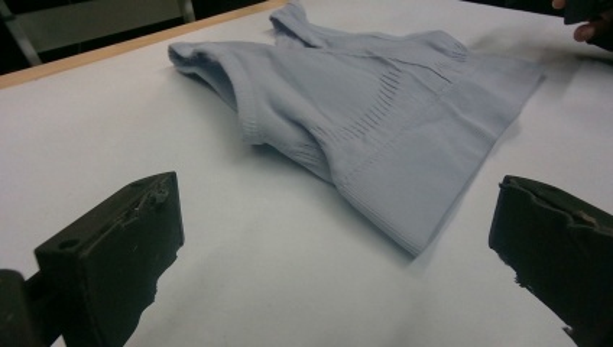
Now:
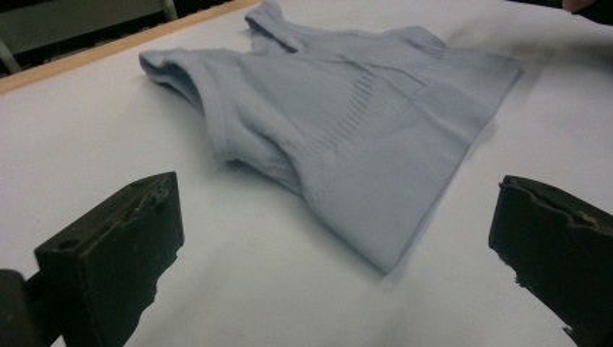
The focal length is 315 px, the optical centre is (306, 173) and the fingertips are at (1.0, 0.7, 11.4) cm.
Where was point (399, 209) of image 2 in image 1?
[426, 197]
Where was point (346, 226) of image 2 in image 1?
[374, 209]
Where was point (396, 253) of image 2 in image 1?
[425, 238]
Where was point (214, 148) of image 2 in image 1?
[244, 131]
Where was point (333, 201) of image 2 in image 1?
[361, 186]
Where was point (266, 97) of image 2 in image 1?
[295, 86]
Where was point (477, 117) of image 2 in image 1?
[502, 116]
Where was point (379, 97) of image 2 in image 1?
[405, 91]
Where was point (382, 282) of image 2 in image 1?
[409, 266]
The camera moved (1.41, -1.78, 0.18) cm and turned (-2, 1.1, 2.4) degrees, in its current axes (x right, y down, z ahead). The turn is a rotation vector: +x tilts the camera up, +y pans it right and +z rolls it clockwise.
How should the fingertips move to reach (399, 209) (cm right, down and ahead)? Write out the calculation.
Same point in image 1: (426, 197)
Lens distortion: small
With the camera's turn undone = (426, 197) rotated by (2, -1.1, -2.4) degrees = (420, 181)
Disparity in y = 181 - 209 = -28 px
Pixels from centre = 181 - 173 = 8 px
Depth = (focal length * move down - pixels from centre * move ahead) / disparity = (315 * (-1.78) - 8 * 0.18) / (-28) = (-560.7 - 1.44) / (-28) = -562.14 / (-28) = 20.1 cm
Right of the camera = (x - centre x) * depth / focal length = (399 - 306) * 20.1 / 315 = 5.9 cm
Down from the camera = (y - centre y) * depth / focal length = (209 - 173) * 20.1 / 315 = 2.3 cm
From the fingertips = (right, down, depth) - fingertips = (5.9, 2.3, 20.1) - (1.0, 0.7, 11.4) = (4.9, 1.6, 8.7) cm
Would the fingertips close on that exact spot? no
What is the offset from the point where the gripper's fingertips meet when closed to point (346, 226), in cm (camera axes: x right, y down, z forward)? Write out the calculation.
Same point in image 1: (374, 209)
Lens distortion: small
With the camera's turn undone = (374, 209) rotated by (2, -1.1, -2.4) degrees = (369, 195)
Disparity in y = 195 - 226 = -31 px
Pixels from centre = 195 - 173 = 22 px
Depth = (focal length * move down - pixels from centre * move ahead) / disparity = (315 * (-1.78) - 22 * 0.18) / (-31) = (-560.7 - 3.96) / (-31) = -564.66 / (-31) = 18.2 cm
Right of the camera = (x - centre x) * depth / focal length = (346 - 306) * 18.2 / 315 = 2.3 cm
Down from the camera = (y - centre y) * depth / focal length = (226 - 173) * 18.2 / 315 = 3.1 cm
From the fingertips = (right, down, depth) - fingertips = (2.3, 3.1, 18.2) - (1.0, 0.7, 11.4) = (1.3, 2.4, 6.8) cm
Would the fingertips close on that exact spot? no
